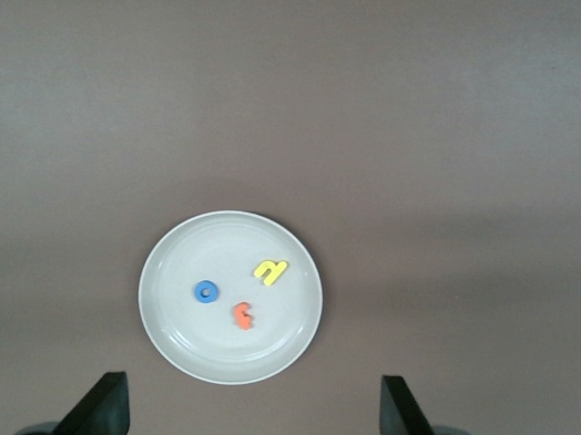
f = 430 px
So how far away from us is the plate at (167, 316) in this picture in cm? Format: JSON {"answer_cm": 48.1}
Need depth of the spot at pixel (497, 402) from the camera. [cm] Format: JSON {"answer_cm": 50.8}
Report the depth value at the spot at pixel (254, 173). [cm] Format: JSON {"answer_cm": 46.4}
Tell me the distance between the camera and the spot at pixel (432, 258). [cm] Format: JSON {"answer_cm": 48.1}
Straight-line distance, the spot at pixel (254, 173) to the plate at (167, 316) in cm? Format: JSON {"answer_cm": 18.9}
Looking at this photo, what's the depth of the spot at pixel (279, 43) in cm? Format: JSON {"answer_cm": 44.4}
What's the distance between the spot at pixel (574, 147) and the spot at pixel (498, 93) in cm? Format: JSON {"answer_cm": 10.4}
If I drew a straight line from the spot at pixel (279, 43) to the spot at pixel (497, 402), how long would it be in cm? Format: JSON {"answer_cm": 48.2}
